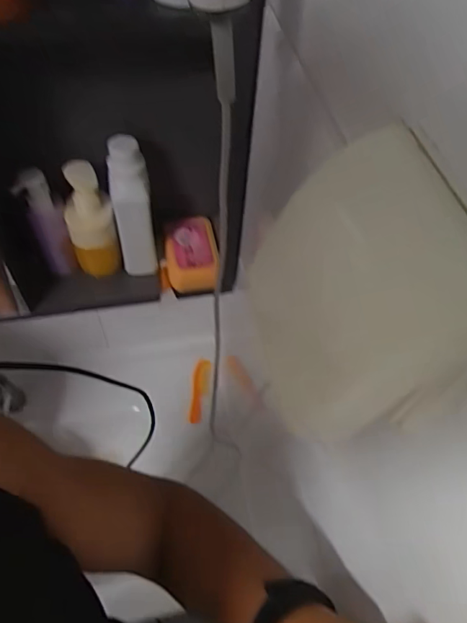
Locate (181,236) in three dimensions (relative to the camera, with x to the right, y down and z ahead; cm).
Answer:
(-7.2, -10.3, 64.0)

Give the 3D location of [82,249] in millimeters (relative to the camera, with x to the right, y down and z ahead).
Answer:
(-192, -79, 593)

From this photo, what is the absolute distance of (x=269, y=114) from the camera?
48.3 centimetres

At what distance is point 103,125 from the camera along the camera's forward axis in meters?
0.531

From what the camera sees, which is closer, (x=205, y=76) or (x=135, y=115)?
(x=205, y=76)

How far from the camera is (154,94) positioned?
1.552 feet

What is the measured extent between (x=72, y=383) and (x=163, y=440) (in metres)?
0.206

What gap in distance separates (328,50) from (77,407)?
73.7 cm

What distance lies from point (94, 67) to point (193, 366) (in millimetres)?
620

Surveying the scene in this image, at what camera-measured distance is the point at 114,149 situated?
0.497 metres

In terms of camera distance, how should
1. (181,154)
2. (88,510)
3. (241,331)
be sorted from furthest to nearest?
(241,331), (181,154), (88,510)

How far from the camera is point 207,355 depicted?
0.957 m

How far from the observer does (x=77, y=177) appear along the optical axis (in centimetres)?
51.5

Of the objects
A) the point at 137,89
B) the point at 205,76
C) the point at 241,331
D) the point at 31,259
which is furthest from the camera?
the point at 241,331

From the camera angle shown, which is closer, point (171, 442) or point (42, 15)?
point (42, 15)

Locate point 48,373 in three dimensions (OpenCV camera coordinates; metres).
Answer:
(-0.337, 0.114, 0.849)

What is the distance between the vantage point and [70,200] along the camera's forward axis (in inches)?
21.11

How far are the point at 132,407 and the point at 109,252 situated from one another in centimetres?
38.8

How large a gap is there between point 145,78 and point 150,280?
0.263m

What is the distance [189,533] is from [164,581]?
44 mm

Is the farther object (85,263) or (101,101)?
(85,263)

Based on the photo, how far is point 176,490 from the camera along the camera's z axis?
44.1 centimetres

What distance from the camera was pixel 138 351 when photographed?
937 millimetres
